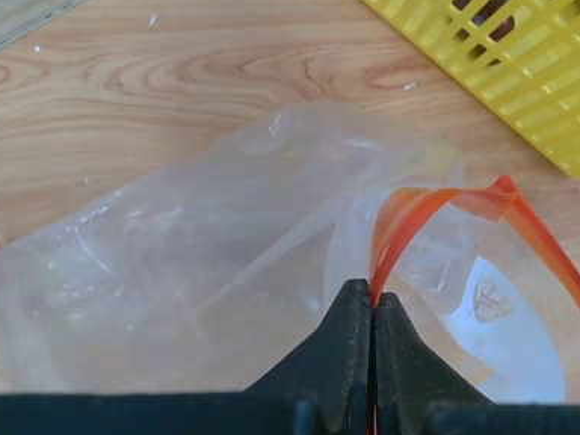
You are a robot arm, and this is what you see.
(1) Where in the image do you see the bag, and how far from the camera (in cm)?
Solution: (201, 260), 34.1 cm
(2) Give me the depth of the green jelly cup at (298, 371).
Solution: not in the image
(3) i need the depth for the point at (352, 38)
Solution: 38.9 cm
